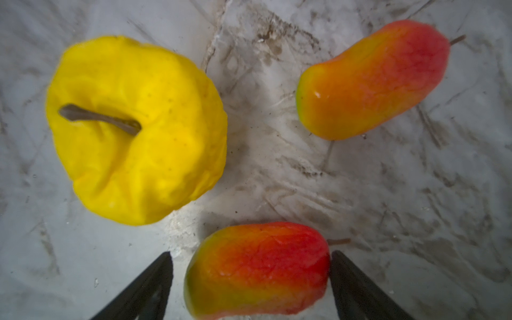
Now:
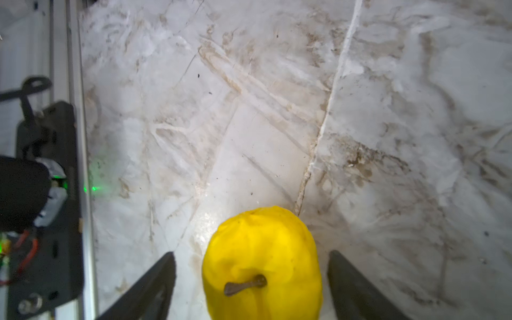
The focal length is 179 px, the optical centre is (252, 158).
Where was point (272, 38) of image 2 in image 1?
out of view
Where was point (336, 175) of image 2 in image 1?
[244, 52]
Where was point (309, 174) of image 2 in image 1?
[213, 49]
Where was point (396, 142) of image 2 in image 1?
[311, 16]
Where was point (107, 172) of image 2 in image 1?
out of view
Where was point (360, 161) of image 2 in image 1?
[271, 35]
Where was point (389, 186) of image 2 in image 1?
[297, 65]
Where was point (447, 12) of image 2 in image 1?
out of view
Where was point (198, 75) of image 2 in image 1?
out of view
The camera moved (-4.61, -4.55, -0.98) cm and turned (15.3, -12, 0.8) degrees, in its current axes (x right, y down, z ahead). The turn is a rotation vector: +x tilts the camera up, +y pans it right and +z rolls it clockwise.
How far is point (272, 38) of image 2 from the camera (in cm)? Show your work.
Same point in image 1: out of view, so can't triangulate
Depth by eye ≈ 18.4 cm
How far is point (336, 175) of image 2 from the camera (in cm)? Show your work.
Same point in image 1: (244, 52)
Lens distortion: small, but non-square pixels can throw off triangulation
Depth by eye ≈ 14.1 cm
